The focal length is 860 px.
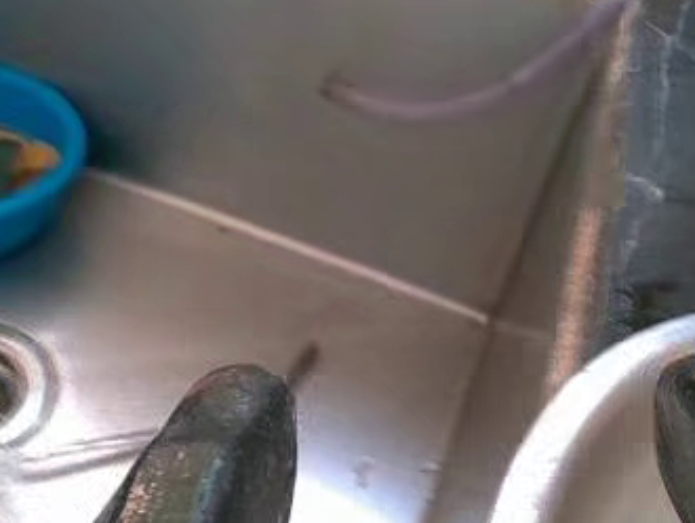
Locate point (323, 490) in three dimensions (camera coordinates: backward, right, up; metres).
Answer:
(-0.436, -0.013, -0.122)

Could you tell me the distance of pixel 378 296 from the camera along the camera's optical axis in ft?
1.802

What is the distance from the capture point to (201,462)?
0.070 meters

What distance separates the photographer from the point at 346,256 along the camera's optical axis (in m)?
0.564

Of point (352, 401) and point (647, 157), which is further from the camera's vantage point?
point (352, 401)

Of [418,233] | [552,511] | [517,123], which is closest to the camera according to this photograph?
[552,511]

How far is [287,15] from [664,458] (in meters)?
0.426

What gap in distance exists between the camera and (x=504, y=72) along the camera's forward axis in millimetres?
461

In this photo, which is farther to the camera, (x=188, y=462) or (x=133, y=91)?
(x=133, y=91)

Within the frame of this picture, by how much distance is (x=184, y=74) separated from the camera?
0.531 meters

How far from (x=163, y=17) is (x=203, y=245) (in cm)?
14.2

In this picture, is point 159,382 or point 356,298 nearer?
point 159,382

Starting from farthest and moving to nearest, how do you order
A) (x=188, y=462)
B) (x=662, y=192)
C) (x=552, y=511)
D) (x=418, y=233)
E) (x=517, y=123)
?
(x=418, y=233)
(x=517, y=123)
(x=662, y=192)
(x=552, y=511)
(x=188, y=462)

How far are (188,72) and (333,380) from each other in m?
0.209

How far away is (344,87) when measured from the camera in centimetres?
49.9

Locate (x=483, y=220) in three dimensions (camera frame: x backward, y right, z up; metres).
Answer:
(-0.514, 0.084, 0.024)

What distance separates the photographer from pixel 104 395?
18.38 inches

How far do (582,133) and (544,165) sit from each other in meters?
0.099

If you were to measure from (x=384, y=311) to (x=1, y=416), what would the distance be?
0.766 ft

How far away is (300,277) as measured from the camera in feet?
1.813

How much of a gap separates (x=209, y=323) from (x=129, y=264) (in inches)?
2.77

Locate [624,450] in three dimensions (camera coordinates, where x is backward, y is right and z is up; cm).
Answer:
(-14.7, 5.0, -3.4)

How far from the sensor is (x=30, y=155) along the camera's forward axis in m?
0.553
